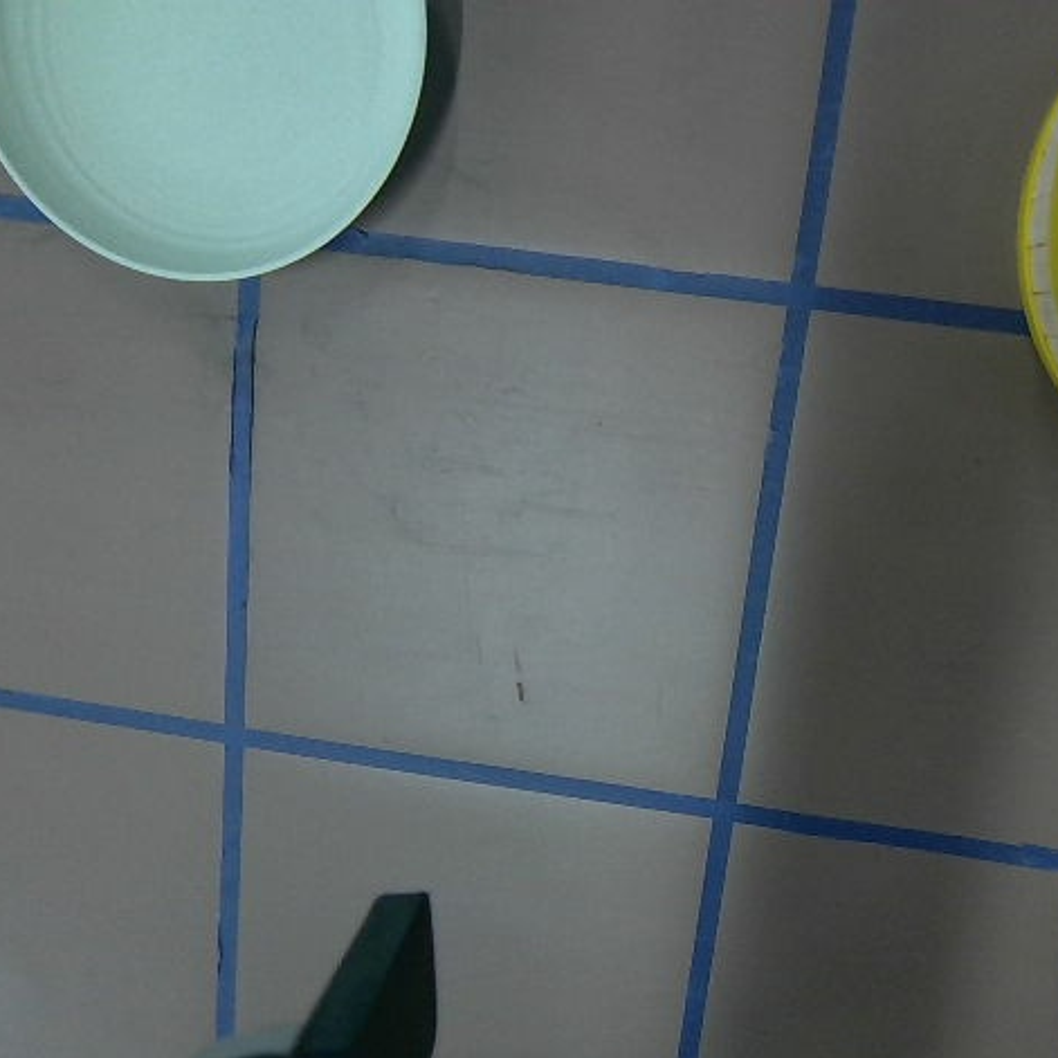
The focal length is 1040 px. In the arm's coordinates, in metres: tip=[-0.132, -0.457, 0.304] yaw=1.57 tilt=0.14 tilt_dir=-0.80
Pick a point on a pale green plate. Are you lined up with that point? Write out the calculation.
Pale green plate: pixel (203, 140)
Spot straight below the gripper: (759, 531)
Error right in the image ≈ -0.239 m
Error up in the image ≈ 0.170 m
Image right, in the arm's axes = (cos(yaw), sin(yaw)) = (cos(1.57), sin(1.57)) = (0.001, 1.000)
Image up, in the arm's axes = (-sin(yaw), cos(yaw)) = (-1.000, 0.001)
Move = error right × image right + error up × image up = -0.239 × (0.001, 1.000) + 0.170 × (-1.000, 0.001) = (-0.170, -0.239) m
New position = tip + move = (-0.132, -0.457) + (-0.170, -0.239) = (-0.302, -0.696) m
Distance to move = √((-0.170)² + (-0.239)²) = 0.293 m
Lined up (within 0.02 m)? 0.293 ≥ 0.02, so no
